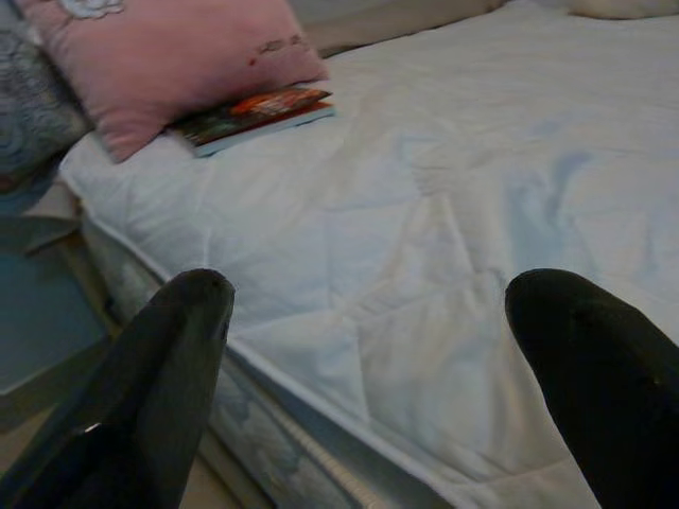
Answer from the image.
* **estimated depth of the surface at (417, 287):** 0.30m
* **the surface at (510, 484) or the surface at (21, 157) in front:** the surface at (510, 484)
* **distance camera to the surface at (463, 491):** 0.22m
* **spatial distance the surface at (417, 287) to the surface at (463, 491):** 0.12m
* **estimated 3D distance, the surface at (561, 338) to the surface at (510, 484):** 0.16m
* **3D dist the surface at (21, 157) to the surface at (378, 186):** 0.51m
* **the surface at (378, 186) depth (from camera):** 0.41m
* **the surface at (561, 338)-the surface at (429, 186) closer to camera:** the surface at (561, 338)
